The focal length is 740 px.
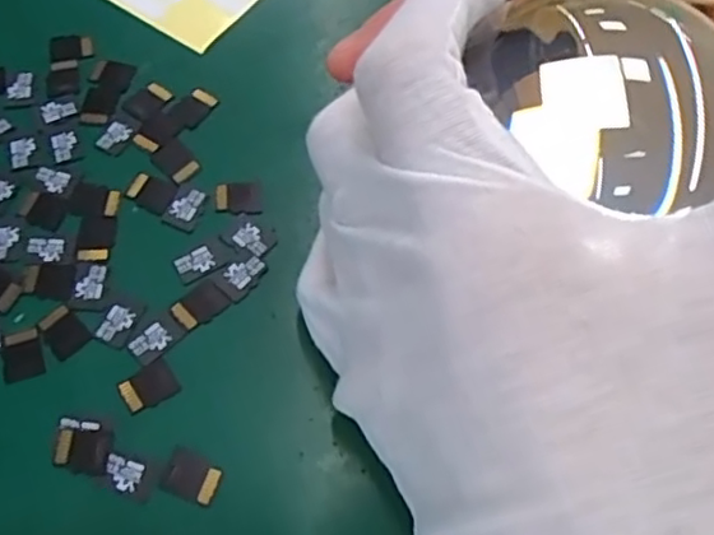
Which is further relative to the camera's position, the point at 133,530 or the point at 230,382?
the point at 230,382

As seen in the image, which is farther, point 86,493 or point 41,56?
point 41,56

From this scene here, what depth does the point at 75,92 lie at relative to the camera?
0.242 meters

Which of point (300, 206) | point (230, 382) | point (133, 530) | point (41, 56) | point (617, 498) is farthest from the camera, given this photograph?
point (41, 56)

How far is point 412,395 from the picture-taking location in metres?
0.152

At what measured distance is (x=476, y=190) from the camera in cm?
13.8

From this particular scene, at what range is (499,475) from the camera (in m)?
0.137

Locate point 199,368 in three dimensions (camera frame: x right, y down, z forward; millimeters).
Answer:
(-44, 28, 201)

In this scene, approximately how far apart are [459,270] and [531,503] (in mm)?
43

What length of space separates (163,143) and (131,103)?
0.064ft

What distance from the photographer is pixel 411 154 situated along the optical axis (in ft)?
0.469

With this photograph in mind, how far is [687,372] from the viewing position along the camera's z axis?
0.132m

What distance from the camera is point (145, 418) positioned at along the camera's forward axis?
0.194 meters

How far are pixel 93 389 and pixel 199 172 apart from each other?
0.075m

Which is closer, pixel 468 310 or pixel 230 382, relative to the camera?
pixel 468 310

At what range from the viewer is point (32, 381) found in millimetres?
196

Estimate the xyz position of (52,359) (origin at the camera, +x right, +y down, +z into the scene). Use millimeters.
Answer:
(-85, 26, 200)

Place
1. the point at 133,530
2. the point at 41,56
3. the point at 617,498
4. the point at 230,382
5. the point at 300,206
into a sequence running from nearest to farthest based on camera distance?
the point at 617,498, the point at 133,530, the point at 230,382, the point at 300,206, the point at 41,56

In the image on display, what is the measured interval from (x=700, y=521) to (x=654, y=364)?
27 mm

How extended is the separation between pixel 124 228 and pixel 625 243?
0.143m

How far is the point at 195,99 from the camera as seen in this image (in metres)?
0.243

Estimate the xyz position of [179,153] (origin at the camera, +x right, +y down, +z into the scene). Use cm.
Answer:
(-5.7, -3.6, 23.3)
